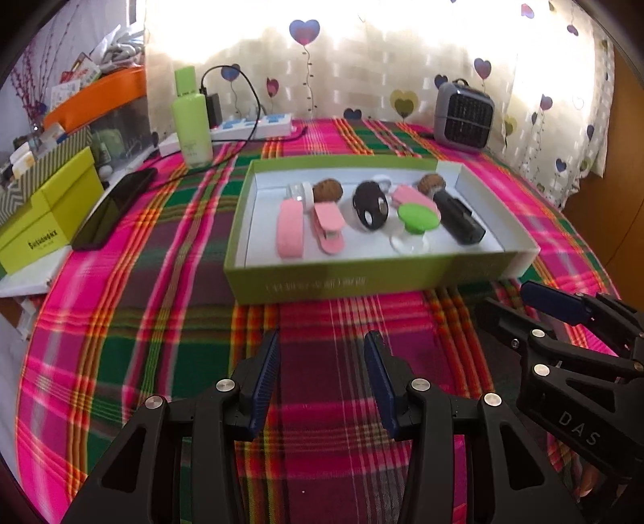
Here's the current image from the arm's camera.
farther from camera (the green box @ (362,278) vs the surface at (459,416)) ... The green box @ (362,278).
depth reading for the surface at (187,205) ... 236 mm.
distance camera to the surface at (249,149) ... 332 mm.
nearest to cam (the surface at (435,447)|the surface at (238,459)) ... The surface at (435,447).
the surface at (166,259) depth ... 183 mm.
